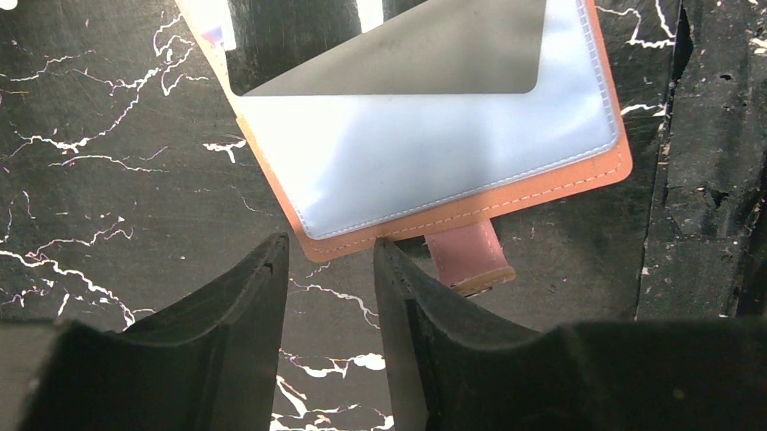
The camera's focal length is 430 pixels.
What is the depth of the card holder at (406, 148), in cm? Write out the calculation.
True size: about 10.1 cm
Edge pixels: (234, 106), (596, 18)
Size in the image = sqrt((596 - 234)^2 + (106 - 18)^2) = 373 px
Distance from the camera = focal length * true size / size in the image = 430 * 10.1 / 373 = 11.6 cm
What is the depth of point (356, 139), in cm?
12.9
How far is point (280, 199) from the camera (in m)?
0.14
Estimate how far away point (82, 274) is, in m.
0.19
